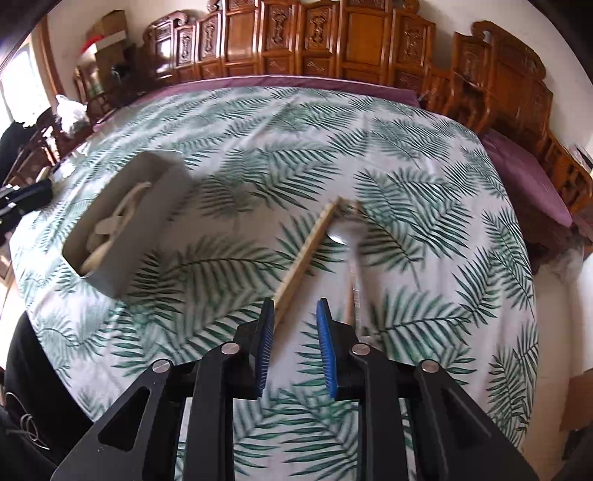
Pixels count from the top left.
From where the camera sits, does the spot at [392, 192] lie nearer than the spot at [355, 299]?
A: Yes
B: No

B

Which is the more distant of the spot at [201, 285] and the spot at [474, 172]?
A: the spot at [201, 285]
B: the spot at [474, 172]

B

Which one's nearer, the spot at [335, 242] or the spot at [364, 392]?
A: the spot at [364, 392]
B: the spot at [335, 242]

A

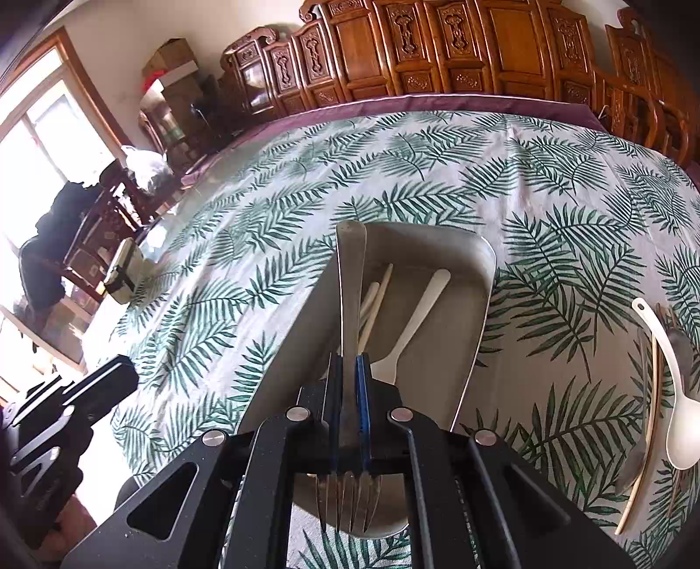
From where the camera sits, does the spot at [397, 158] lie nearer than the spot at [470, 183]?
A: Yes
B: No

B

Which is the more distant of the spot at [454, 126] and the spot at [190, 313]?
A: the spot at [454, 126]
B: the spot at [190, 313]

A

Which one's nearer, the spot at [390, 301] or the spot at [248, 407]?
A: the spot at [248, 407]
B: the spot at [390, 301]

A

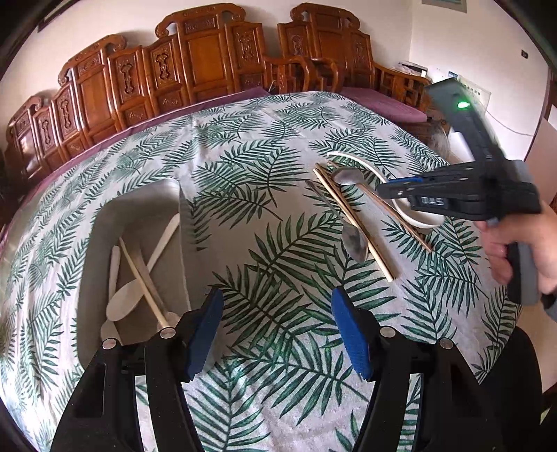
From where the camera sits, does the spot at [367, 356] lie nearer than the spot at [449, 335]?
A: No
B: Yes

B

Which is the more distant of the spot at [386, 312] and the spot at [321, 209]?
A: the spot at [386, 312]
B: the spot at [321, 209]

B

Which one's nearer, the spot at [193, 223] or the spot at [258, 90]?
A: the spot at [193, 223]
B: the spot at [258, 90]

A

